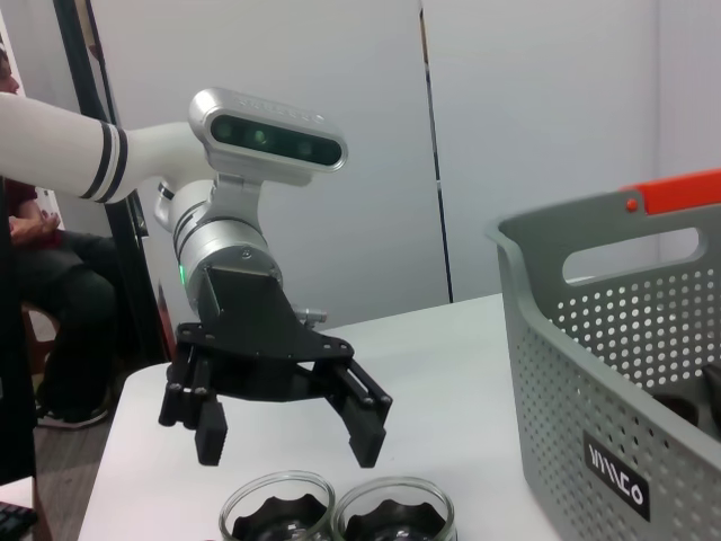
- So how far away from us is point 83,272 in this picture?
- 2.118 m
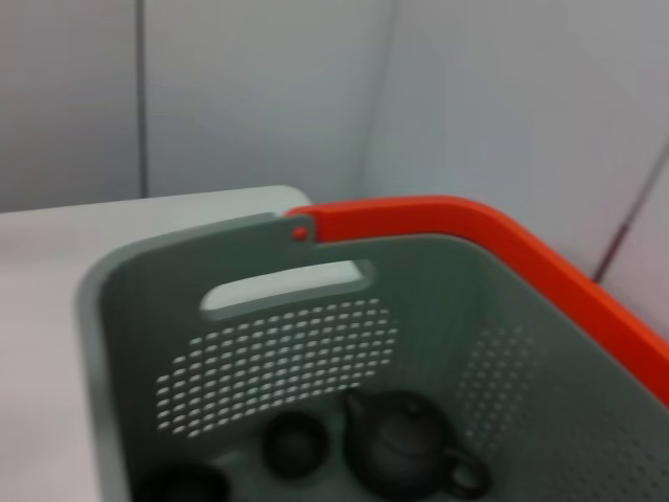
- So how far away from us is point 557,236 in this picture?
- 0.536 m
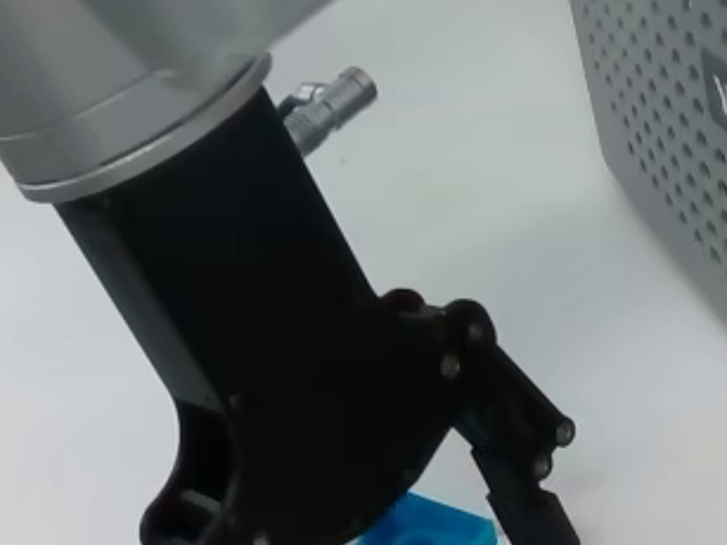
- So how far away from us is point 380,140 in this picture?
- 0.558 m
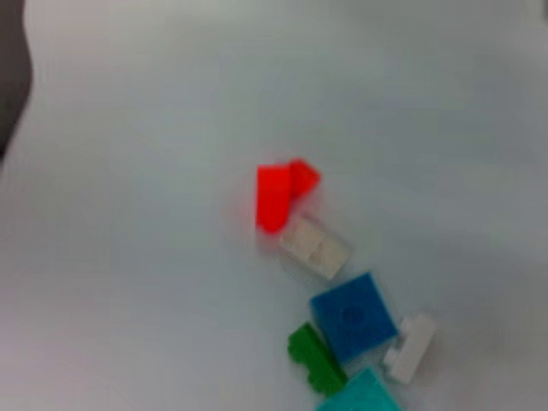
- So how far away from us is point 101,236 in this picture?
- 0.246 m
